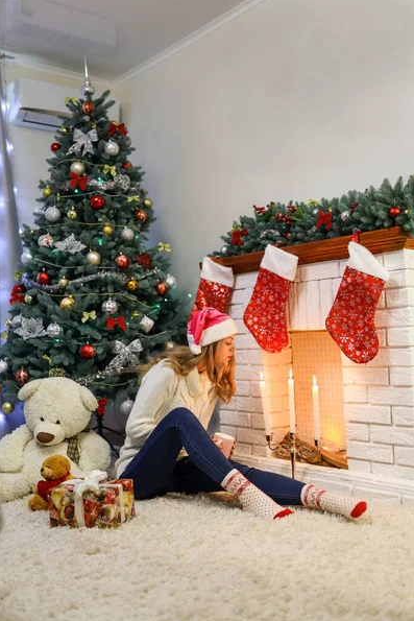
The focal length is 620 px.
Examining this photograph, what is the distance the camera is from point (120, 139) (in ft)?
12.2

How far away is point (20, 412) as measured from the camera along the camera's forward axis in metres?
3.84

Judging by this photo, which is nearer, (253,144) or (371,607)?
(371,607)

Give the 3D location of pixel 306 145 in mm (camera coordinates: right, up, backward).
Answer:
(530, 881, -3342)

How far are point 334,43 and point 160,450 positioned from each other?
2.22 metres

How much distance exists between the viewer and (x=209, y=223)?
13.0ft

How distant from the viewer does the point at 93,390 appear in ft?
11.1

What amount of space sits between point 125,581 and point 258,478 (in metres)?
0.84

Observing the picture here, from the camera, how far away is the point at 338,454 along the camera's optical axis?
3.02 metres

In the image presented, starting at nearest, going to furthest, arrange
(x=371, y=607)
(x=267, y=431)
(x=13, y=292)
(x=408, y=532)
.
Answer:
(x=371, y=607) < (x=408, y=532) < (x=267, y=431) < (x=13, y=292)

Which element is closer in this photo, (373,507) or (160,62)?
(373,507)

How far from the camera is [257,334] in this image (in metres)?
2.96

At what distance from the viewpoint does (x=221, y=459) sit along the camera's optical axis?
7.60 ft

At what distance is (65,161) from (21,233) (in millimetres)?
583

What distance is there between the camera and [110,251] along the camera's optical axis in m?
3.47

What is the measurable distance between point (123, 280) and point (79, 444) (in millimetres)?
907

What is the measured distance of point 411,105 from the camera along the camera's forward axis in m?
2.85

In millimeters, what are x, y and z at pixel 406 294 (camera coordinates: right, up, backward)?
(798, 63, -2505)

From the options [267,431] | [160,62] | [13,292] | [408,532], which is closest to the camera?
[408,532]

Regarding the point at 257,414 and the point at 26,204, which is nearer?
the point at 257,414

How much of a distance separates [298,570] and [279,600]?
0.70ft

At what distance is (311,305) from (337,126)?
0.96 meters

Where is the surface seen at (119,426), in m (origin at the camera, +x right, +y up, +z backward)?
(-0.61, -0.80, -4.34)
